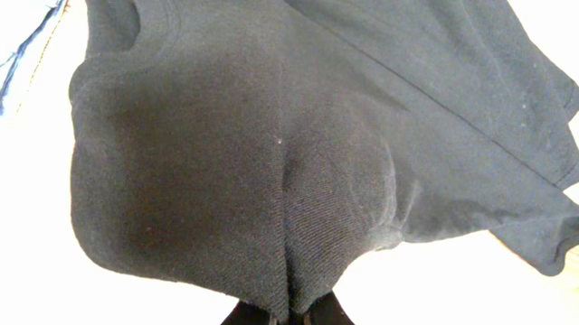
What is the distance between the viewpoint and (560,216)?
1.184ft

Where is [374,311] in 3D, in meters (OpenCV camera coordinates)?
(0.095, 0.166, 0.326)

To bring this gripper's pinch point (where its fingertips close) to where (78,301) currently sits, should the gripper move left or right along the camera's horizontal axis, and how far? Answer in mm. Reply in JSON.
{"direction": "left", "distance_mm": 191}

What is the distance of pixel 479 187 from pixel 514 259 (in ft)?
0.38

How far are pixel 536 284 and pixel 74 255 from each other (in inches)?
20.50

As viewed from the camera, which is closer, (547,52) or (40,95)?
(40,95)

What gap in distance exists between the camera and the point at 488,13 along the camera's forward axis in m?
0.32

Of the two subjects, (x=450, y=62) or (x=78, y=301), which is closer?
(x=78, y=301)

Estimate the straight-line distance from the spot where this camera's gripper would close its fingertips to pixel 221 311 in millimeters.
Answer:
236

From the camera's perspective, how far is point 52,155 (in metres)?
0.25

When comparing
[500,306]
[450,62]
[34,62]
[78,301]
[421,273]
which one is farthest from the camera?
[500,306]

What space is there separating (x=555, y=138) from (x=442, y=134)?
157 mm

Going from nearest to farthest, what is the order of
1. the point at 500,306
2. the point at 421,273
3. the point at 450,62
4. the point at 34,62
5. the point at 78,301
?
the point at 34,62, the point at 78,301, the point at 450,62, the point at 421,273, the point at 500,306

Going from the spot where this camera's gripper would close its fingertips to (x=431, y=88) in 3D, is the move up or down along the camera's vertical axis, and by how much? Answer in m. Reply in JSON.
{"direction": "up", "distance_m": 0.110}

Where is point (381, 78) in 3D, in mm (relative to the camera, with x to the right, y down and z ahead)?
(89, -84, 288)

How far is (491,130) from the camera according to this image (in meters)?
0.33

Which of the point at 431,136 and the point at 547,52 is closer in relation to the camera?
the point at 431,136

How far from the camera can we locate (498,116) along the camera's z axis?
1.073 feet

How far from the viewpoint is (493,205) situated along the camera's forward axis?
0.34 meters

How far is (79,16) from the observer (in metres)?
0.24

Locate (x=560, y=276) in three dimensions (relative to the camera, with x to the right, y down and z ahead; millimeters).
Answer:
(349, 147, 377)

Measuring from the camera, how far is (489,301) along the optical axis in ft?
1.17

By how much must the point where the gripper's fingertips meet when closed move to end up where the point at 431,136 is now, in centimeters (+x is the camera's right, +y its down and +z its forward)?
(14.9, -6.1, 21.0)

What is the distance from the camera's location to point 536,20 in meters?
0.33

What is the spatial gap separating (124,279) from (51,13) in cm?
23.3

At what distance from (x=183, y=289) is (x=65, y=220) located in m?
0.12

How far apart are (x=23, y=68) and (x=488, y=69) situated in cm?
43.7
